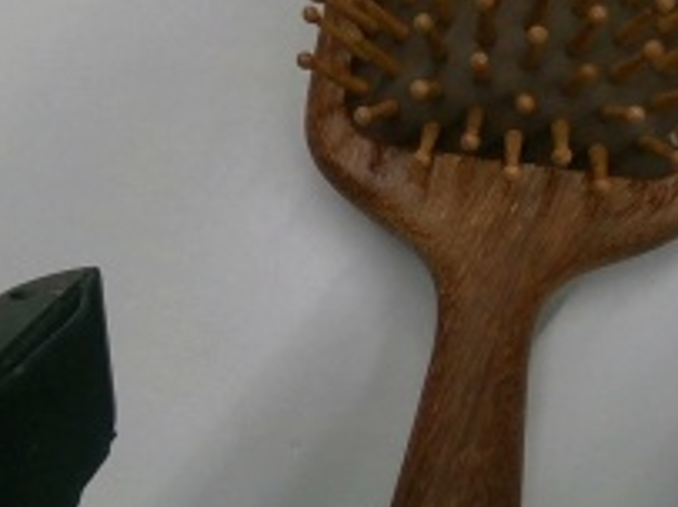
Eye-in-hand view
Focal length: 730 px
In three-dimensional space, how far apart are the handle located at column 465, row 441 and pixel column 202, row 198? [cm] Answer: 7.7
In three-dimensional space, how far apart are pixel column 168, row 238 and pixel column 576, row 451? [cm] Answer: 9.3
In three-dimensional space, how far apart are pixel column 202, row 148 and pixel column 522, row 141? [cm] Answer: 7.0
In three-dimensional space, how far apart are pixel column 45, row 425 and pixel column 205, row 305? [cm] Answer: 7.4
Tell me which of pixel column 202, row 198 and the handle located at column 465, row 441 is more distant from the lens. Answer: pixel column 202, row 198
